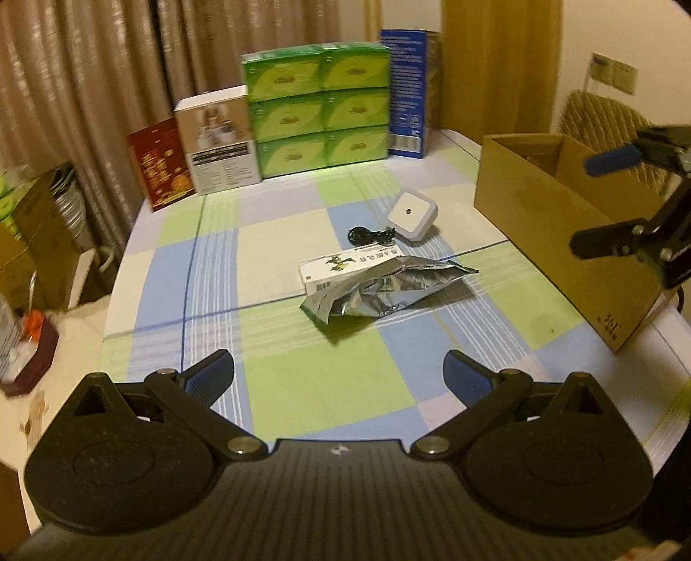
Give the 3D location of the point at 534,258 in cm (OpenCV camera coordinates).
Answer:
(26.9, -2.1, 38.7)

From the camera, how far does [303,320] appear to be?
0.352 metres

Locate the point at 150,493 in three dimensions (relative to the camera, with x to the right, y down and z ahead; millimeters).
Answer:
(-34, 39, 40)

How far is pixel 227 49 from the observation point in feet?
3.554

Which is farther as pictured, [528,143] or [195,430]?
[528,143]

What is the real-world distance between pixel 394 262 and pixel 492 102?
75.6 cm

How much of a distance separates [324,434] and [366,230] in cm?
27.1

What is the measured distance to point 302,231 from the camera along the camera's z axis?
47.2 centimetres

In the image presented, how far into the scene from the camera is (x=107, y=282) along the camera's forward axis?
120.7 cm

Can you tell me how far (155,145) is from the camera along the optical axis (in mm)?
471

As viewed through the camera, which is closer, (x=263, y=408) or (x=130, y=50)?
(x=263, y=408)

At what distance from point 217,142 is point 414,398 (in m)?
0.514

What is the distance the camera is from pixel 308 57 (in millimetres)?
455

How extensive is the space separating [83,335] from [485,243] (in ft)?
3.134

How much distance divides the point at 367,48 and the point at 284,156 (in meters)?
0.259

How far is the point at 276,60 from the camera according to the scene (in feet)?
1.457

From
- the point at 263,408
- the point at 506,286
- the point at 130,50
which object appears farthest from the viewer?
the point at 130,50

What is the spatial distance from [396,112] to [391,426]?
0.570 metres

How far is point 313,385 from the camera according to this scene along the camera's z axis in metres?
0.292

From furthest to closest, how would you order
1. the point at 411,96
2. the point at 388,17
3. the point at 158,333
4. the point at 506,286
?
the point at 388,17, the point at 411,96, the point at 506,286, the point at 158,333

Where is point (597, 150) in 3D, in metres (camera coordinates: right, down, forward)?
(0.765, -0.368, 0.677)

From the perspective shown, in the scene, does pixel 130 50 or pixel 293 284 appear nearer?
pixel 293 284

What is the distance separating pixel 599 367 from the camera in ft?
0.860
